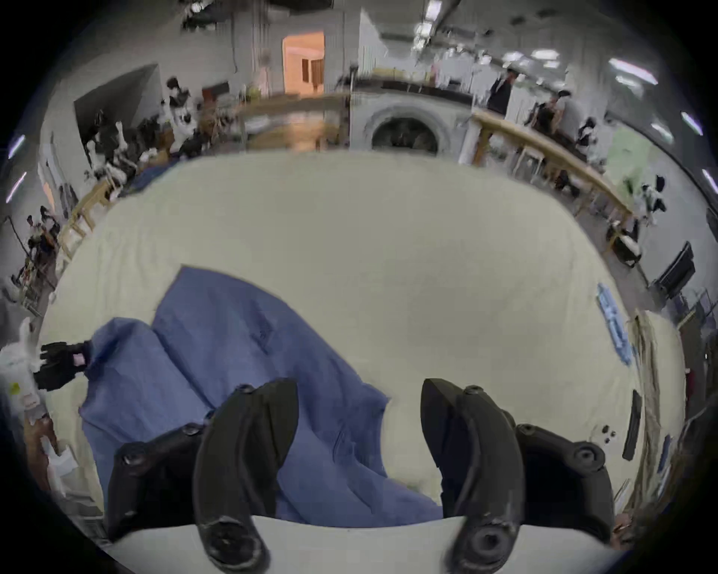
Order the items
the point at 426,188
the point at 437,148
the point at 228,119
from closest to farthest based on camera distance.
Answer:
1. the point at 426,188
2. the point at 437,148
3. the point at 228,119

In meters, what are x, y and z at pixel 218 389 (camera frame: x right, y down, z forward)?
(-0.149, 0.109, 0.177)

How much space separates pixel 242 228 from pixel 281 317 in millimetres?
213

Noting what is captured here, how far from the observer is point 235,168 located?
53.6cm

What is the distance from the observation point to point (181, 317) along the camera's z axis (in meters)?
0.220

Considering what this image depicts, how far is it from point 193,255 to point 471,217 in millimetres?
541

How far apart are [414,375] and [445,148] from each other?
3.657ft

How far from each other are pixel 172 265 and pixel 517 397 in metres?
0.563

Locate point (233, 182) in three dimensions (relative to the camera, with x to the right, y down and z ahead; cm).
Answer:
(-33.8, -28.2, 46.5)

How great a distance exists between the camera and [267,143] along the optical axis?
3.596ft

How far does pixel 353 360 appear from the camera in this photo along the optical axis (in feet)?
0.709

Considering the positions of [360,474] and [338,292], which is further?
[338,292]

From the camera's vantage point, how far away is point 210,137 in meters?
2.354

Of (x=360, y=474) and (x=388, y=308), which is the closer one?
(x=360, y=474)

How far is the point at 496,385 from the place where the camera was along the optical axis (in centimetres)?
19.7

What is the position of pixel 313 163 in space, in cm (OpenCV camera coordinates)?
(-13.0, -35.4, 53.0)

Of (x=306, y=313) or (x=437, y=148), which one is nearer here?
(x=306, y=313)

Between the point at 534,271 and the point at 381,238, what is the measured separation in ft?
0.964

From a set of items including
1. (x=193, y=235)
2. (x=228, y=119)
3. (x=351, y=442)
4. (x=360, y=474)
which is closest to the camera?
(x=360, y=474)

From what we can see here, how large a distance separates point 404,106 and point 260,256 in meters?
0.972

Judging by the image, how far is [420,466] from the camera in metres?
0.151

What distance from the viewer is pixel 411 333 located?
9.31 inches

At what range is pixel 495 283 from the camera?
28.5cm
